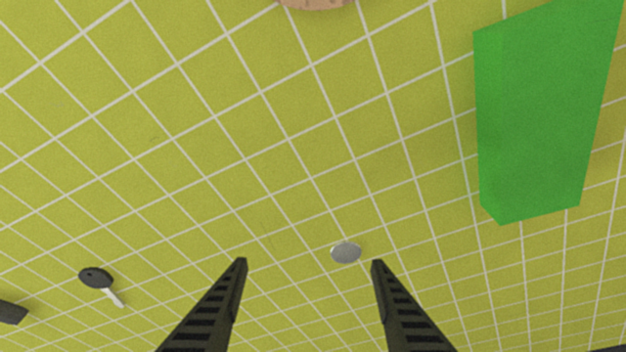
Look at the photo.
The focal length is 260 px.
Need depth of the key seen at x=101, y=283 from the camera. Answer in a sentence. The distance between the lens and the key seen at x=101, y=283 is 216 mm.
Please determine how far apart the spot at x=64, y=108 and the block seen at x=540, y=104 are. Answer in a sentence. In the real scene, the spot at x=64, y=108 and the block seen at x=540, y=104 are separated by 248 mm, point to point.
So how far away from us is the block seen at x=540, y=104 in this picture? Answer in a sentence. The range from the camera to the block seen at x=540, y=104 is 122 mm.
Quick one: depth of the coin seen at x=345, y=251? Answer in a sentence. The picture puts the coin seen at x=345, y=251 at a depth of 203 mm.
